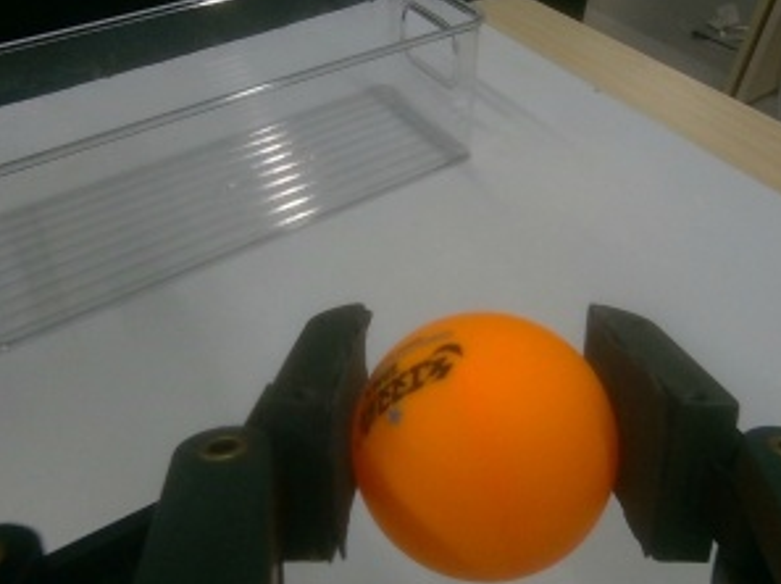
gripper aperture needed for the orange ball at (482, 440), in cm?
The orange ball at (482, 440): about 3.6 cm.
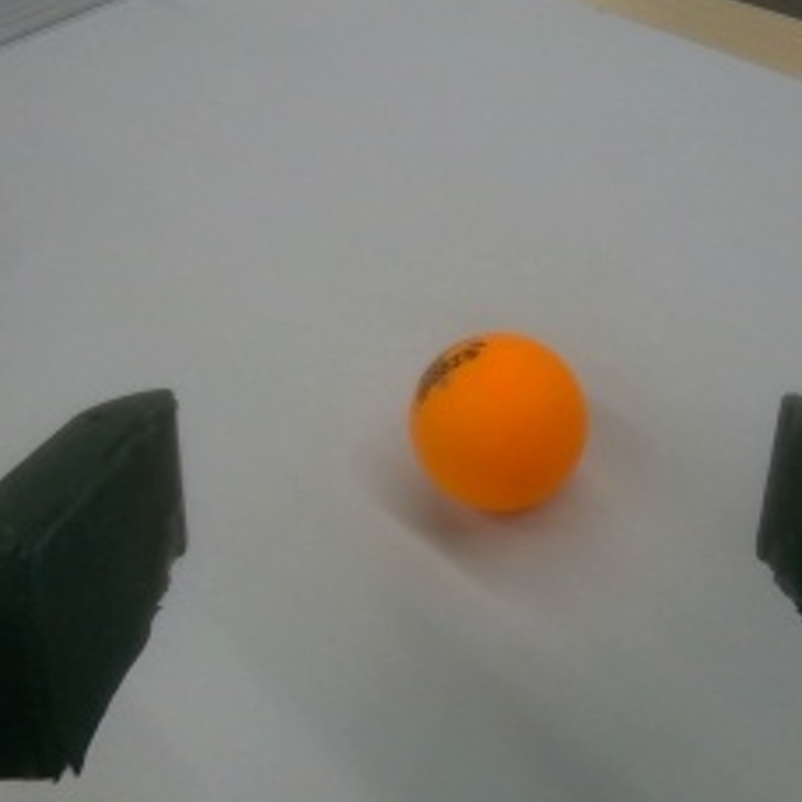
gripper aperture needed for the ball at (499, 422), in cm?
The ball at (499, 422): about 3.8 cm.
